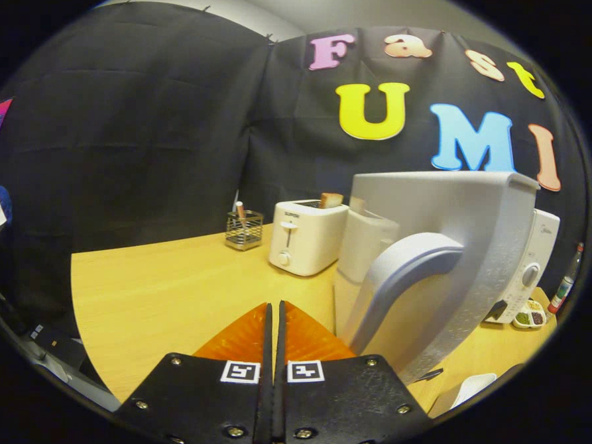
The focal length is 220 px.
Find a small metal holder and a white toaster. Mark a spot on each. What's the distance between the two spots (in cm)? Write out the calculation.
Small metal holder: pixel (242, 228), depth ≈ 58.0 cm
White toaster: pixel (307, 231), depth ≈ 39.5 cm
Offset in the image plane ≈ 15.1 cm
Depth offset = 58.0 - 39.5 = 18.5 cm
Total distance = √(offset in the image plane² + depth offset²) = √(15.1² + 18.5²) = 23.9 cm
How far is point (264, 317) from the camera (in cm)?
12.1
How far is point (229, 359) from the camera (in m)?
0.07
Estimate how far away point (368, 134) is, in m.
0.72
